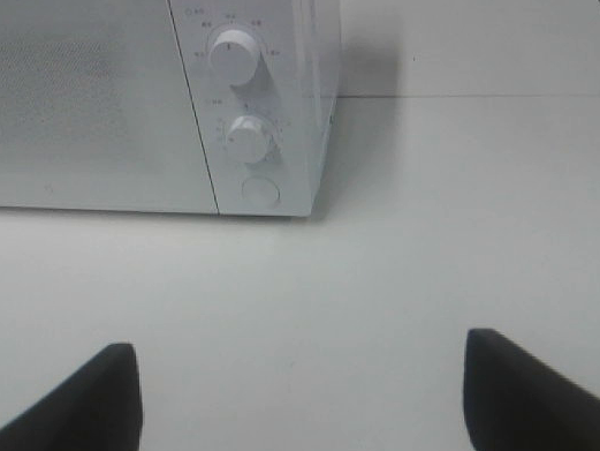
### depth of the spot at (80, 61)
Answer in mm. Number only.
463

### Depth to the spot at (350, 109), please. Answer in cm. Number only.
70.7

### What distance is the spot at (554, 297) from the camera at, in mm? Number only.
472

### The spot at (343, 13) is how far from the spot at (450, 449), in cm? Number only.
71.1

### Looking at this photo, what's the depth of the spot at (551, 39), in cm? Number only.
79.0

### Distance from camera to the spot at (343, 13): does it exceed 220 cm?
No

